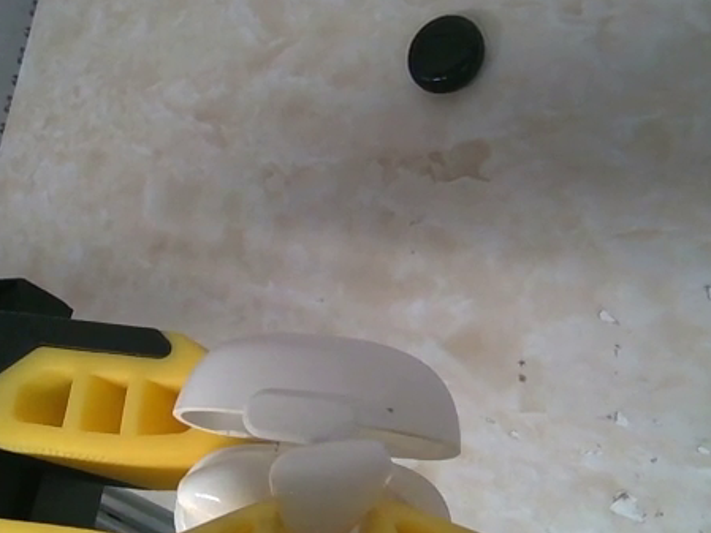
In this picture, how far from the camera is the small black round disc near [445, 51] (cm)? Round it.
38cm

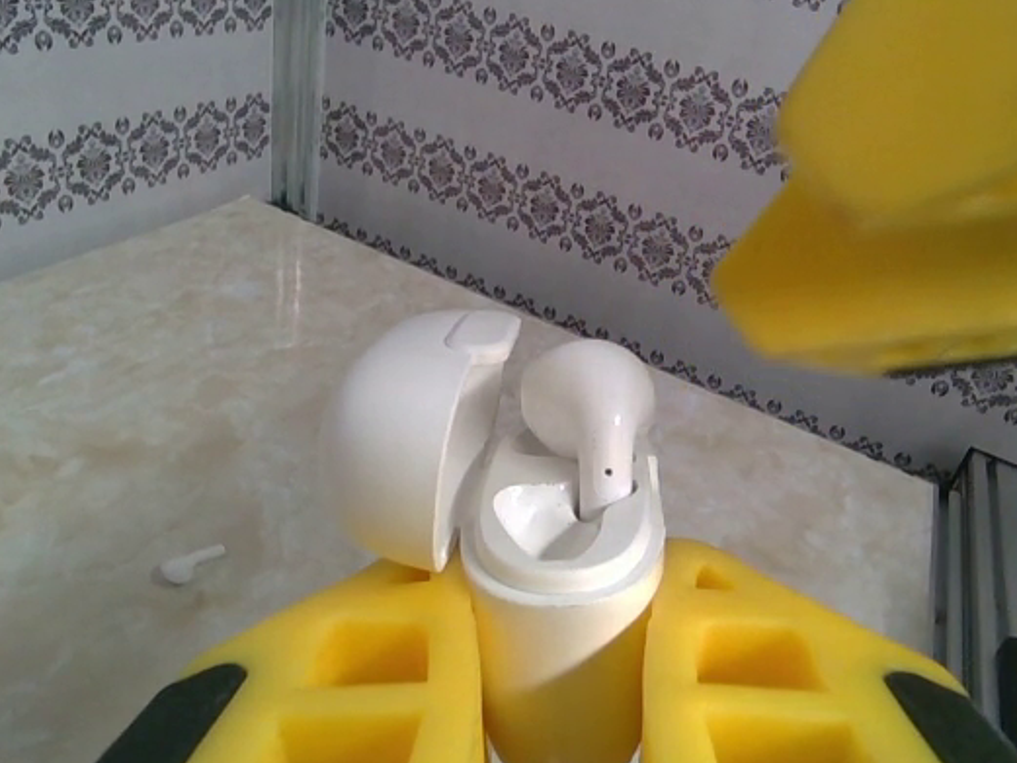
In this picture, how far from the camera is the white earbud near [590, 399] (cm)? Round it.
9cm

